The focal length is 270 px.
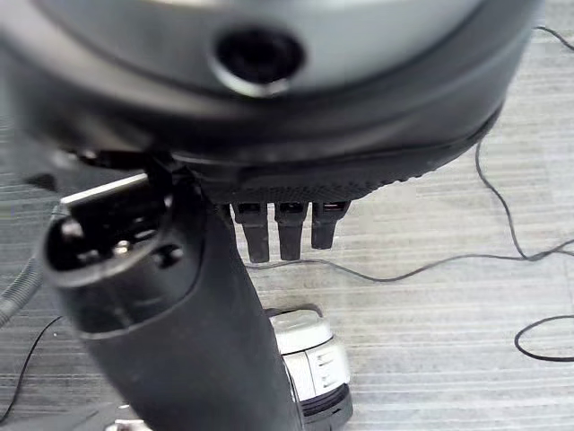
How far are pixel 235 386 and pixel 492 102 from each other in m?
0.10

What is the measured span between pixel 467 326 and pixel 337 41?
600 millimetres

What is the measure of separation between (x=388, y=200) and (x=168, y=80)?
0.57 metres

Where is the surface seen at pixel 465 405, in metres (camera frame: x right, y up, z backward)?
(0.317, -0.319, -0.476)

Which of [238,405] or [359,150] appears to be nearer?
[359,150]

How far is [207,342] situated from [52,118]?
0.182ft

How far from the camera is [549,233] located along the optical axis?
517 millimetres

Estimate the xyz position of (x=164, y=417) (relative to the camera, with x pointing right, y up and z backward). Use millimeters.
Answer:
(-33, -52, -73)

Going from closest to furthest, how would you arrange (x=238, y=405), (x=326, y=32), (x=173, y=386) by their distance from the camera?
(x=326, y=32)
(x=173, y=386)
(x=238, y=405)

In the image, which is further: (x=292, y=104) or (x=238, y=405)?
(x=238, y=405)

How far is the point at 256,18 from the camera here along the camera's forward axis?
43 mm

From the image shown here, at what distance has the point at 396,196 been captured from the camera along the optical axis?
56.2 cm

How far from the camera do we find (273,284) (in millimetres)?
552

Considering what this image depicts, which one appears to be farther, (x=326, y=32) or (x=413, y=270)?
(x=413, y=270)

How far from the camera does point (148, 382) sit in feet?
0.21

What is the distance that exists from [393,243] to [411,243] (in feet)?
0.11

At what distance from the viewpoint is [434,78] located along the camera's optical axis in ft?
0.18

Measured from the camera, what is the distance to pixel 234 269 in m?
0.08

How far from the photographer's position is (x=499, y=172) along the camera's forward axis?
54.5 centimetres

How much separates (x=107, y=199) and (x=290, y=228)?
0.391ft

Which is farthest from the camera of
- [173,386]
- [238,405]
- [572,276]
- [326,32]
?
[572,276]

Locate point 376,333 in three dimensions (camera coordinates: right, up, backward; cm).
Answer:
(17.0, -20.5, -51.1)

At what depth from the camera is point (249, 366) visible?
85mm
